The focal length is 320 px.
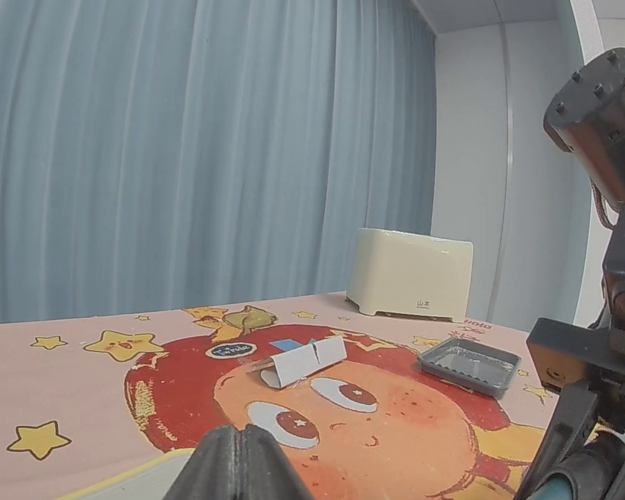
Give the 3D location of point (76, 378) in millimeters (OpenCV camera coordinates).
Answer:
(-189, 107, 201)

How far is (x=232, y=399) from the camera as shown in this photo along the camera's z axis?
235 mm

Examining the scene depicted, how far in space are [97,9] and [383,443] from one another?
1092mm

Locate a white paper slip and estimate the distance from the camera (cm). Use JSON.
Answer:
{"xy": [301, 362], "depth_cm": 29.6}

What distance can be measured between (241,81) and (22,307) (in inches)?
38.92

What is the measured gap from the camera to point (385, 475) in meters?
0.177

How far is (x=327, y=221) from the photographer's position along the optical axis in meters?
1.573

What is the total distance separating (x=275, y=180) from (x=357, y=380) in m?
1.043

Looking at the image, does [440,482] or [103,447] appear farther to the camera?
[440,482]

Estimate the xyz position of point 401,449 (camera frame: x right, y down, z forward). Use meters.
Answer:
(0.069, 0.138, 0.207)

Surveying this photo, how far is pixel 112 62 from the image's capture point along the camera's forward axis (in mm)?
689

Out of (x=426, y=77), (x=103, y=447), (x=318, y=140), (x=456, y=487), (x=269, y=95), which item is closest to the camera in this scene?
(x=103, y=447)

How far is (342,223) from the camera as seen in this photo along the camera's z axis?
5.516 feet

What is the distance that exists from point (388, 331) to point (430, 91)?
2.736m

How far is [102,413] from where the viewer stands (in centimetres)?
17.2

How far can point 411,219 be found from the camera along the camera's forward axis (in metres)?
2.430

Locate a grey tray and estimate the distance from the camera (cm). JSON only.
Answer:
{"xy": [471, 362], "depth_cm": 40.5}

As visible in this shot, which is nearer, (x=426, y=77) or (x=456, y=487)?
(x=456, y=487)

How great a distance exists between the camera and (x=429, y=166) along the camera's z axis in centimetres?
264.5

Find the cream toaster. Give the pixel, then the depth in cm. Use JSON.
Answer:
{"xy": [411, 272], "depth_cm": 61.7}
